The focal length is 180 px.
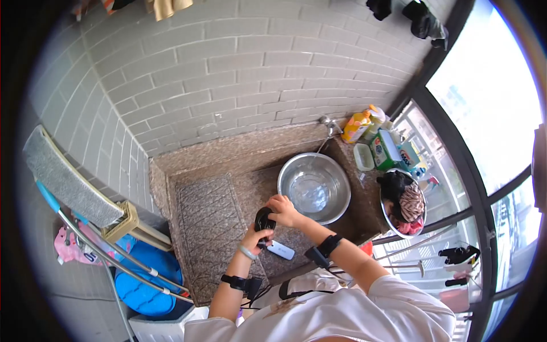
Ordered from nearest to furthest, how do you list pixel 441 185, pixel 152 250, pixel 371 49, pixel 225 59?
pixel 225 59
pixel 371 49
pixel 152 250
pixel 441 185

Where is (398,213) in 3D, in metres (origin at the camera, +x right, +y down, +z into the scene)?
(0.539, 0.203, 0.641)

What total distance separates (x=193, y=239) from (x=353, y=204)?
78.4 centimetres

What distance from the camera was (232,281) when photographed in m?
0.364

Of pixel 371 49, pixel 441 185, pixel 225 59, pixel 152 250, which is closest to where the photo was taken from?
pixel 225 59

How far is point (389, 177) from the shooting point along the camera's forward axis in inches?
25.70

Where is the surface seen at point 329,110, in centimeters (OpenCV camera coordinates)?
(21.6, -25.0, 70.9)

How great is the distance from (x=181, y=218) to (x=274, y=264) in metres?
0.481

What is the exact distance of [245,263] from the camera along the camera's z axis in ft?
1.375

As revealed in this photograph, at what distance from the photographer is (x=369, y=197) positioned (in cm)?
75.6

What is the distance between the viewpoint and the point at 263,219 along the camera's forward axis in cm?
48.4

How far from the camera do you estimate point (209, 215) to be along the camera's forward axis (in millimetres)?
690

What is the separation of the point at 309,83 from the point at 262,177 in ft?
1.842

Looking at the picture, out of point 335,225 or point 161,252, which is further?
point 335,225

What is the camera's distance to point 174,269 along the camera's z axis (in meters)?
0.596

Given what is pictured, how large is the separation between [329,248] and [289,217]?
137mm

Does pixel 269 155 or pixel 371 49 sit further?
pixel 269 155

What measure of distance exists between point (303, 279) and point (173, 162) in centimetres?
63.1

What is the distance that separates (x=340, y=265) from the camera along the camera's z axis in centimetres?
37.5

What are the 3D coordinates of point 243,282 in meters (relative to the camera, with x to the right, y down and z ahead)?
(-0.095, 0.299, 0.379)

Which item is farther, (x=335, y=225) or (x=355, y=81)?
(x=335, y=225)

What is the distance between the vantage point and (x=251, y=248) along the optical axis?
0.446 m

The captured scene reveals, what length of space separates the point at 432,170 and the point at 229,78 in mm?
1077
